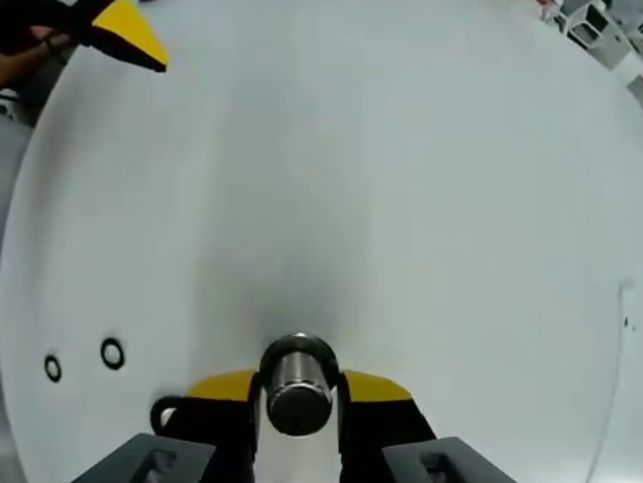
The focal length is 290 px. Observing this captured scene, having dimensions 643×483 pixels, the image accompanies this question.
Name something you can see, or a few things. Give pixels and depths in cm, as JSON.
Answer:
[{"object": "big bolt", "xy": [299, 385], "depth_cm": 7.2}]

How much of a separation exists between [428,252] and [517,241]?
72 millimetres

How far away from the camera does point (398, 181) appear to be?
0.16 meters

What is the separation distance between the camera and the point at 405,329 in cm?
14.0

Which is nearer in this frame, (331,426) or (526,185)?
(331,426)

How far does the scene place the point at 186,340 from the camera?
12.9 cm

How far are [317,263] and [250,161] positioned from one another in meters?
0.07

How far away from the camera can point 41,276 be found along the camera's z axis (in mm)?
125

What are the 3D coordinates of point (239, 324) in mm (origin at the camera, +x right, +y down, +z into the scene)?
(-39, 41, 134)

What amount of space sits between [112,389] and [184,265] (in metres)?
0.09

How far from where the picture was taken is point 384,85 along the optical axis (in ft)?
0.58

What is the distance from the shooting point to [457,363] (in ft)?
0.45

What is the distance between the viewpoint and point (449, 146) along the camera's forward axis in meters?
0.17

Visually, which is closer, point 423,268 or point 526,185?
point 423,268

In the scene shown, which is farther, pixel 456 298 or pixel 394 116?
pixel 394 116

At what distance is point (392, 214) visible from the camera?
154mm

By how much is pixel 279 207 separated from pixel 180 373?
0.10 metres

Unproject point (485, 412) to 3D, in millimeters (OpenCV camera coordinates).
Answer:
(104, 102, 132)
